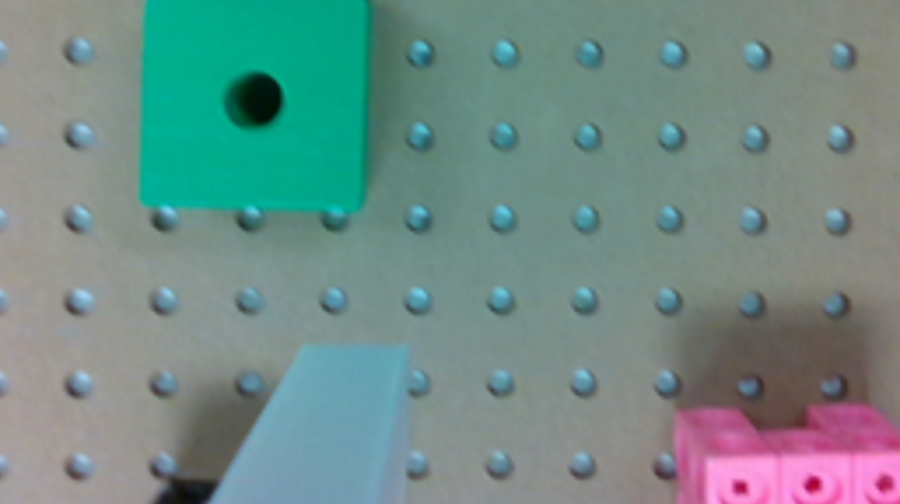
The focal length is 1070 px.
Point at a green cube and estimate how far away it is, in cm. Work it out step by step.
Location: (253, 120)
Endpoints: (145, 97), (366, 103)
Span in the image = √((366 - 145)² + (103 - 97)²) = 221 px
Real span ≈ 6.0 cm
Distance = focal length · real span / span in the image = 1070 · 6.0 / 221 = 29.0 cm
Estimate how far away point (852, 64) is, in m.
0.324
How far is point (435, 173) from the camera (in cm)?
32.3
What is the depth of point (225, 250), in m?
0.324
